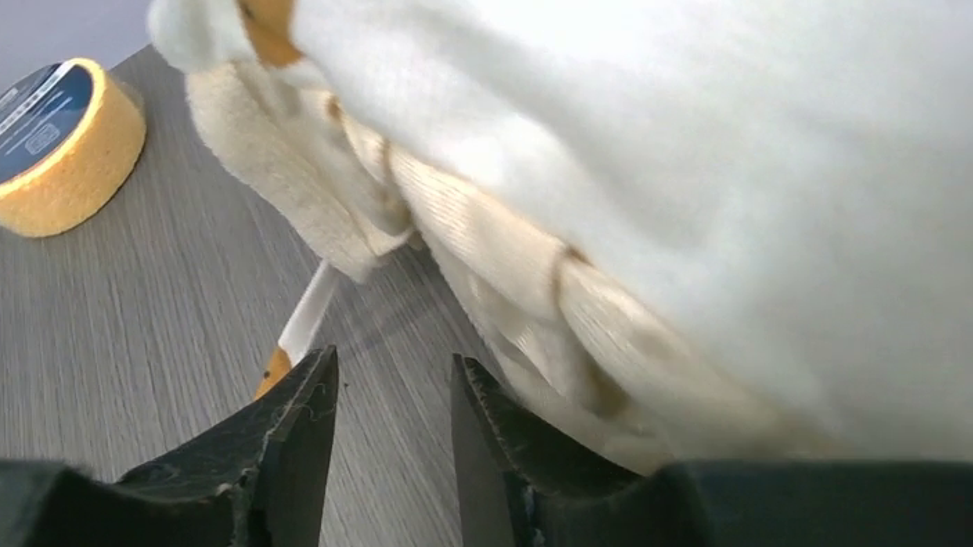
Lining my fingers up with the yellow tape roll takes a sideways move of 19 cm to the left.
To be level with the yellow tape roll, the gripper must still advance 18 cm.
